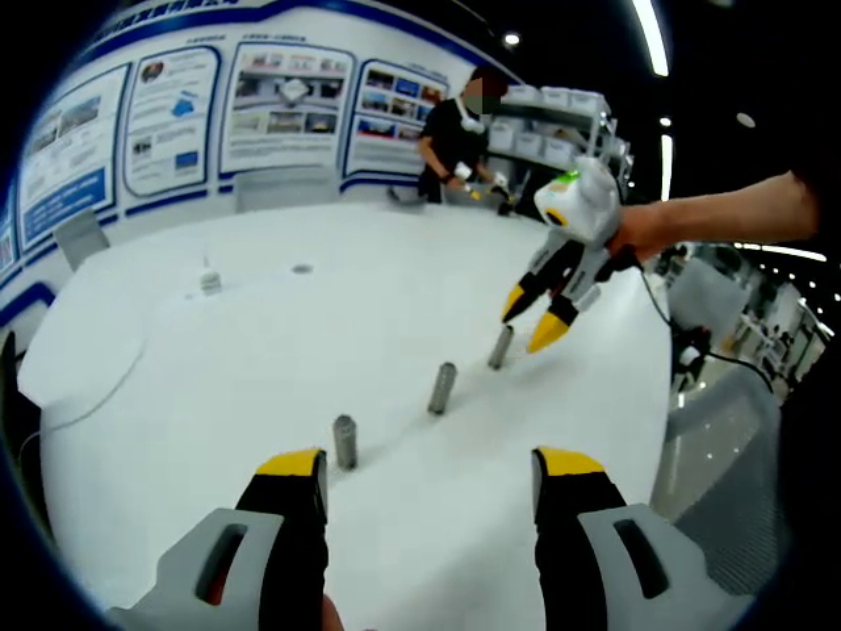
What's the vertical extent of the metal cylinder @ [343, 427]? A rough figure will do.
6 centimeters.
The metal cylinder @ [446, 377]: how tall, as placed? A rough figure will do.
6 centimeters.
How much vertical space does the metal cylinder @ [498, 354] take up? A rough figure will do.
5 centimeters.
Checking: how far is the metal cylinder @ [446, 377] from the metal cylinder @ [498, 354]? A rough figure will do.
11 centimeters.
